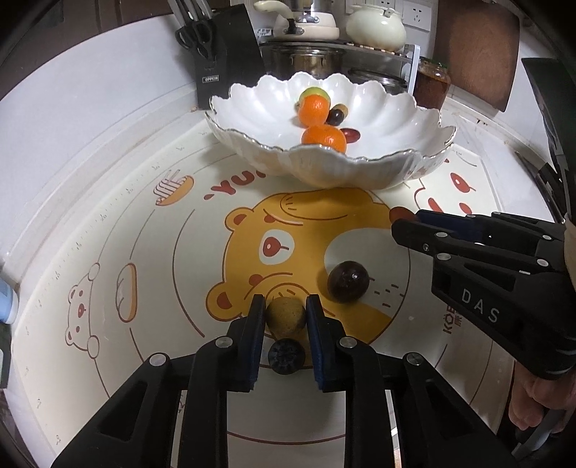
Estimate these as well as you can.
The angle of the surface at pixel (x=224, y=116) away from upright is 32°.
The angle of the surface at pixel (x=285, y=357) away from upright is 82°.
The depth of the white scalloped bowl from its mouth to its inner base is 6.3 centimetres.
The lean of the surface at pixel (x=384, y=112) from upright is 40°.
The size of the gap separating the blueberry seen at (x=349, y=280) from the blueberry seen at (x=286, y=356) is 3.5 centimetres.
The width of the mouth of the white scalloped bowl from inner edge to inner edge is 27.8 centimetres.
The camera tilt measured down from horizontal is 52°.
